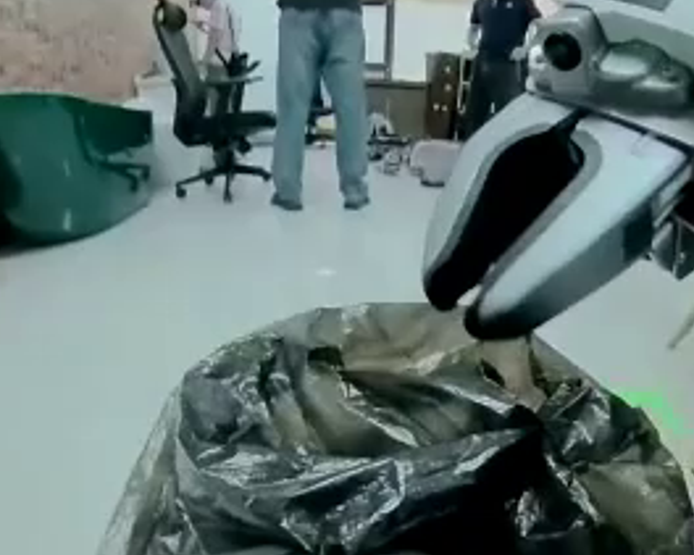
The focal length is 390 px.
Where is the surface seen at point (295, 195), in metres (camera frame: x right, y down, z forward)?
(-0.268, -0.438, 2.113)

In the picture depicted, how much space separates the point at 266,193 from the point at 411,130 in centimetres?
253.2

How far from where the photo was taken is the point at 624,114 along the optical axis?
0.140m

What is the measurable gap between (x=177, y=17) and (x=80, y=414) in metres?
2.355

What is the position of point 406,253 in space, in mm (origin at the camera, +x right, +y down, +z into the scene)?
(228, -94, 1538)

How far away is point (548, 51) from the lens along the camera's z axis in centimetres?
15.9

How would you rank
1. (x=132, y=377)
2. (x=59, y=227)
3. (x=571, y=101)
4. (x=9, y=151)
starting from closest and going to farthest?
(x=571, y=101) < (x=132, y=377) < (x=9, y=151) < (x=59, y=227)

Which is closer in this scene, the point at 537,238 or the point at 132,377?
the point at 537,238

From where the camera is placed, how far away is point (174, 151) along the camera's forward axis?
8.154ft

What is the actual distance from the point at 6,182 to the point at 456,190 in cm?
193.3

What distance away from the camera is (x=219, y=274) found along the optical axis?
4.281 ft

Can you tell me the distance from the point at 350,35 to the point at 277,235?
3.546ft

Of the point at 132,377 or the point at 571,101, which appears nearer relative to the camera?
the point at 571,101

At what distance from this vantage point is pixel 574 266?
13.0 cm

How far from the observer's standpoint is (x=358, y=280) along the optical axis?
1290mm

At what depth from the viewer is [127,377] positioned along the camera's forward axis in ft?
2.577

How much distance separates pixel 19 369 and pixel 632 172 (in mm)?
1147

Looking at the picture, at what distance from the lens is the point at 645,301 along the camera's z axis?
1.274 metres

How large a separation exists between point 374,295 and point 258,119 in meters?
1.590

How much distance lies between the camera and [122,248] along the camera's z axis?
155.3 cm

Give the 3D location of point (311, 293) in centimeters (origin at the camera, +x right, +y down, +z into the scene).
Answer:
(-10.6, 4.6, 119.0)

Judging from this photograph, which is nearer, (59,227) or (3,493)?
(3,493)

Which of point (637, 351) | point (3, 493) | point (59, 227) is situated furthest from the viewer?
point (59, 227)
